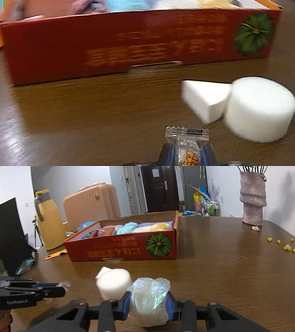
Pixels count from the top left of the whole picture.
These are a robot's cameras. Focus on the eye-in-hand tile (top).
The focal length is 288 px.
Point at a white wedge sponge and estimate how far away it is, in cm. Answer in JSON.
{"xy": [203, 95], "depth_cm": 25.1}
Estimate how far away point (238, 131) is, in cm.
23.8
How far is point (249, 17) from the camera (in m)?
0.326
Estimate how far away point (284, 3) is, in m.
0.666
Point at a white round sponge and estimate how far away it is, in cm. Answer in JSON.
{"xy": [259, 109], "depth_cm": 22.2}
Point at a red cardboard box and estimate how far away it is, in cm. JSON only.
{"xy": [136, 51], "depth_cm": 29.3}
